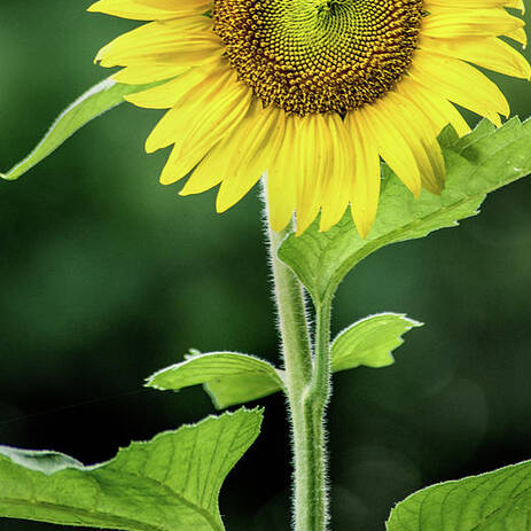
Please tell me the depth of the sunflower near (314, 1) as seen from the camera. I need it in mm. 566 mm
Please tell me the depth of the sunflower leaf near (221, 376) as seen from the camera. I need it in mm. 575 mm
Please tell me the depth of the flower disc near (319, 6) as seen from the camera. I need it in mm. 567 mm
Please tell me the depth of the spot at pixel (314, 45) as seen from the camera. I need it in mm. 568 mm
